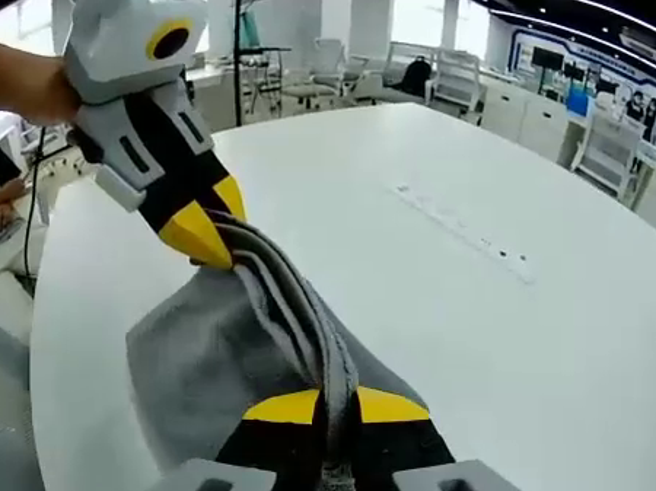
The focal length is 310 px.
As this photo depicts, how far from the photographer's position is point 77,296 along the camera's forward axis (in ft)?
0.960

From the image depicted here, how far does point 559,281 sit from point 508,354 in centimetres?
17.1

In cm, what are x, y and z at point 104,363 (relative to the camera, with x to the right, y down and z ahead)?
(-22.3, 11.6, 23.0)

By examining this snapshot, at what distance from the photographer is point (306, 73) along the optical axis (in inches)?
124.39

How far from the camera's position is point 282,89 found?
2829 mm

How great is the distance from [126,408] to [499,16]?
336.53 inches

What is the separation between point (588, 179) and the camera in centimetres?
169.0

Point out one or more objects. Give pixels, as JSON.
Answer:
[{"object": "towel", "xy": [210, 350]}]

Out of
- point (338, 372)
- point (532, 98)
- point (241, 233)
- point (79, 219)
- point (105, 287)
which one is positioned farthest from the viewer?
point (532, 98)

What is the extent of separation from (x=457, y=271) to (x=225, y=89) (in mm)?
2341

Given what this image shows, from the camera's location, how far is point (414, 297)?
31.7cm

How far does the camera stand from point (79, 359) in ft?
0.748

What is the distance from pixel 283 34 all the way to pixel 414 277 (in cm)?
490.4

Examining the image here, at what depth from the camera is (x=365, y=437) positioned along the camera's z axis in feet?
0.245

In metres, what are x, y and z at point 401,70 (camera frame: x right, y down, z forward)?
(0.711, -1.702, 2.595)

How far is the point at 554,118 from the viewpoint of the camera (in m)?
1.786

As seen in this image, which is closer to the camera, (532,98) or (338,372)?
(338,372)

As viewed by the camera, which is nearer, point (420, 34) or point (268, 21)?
point (268, 21)
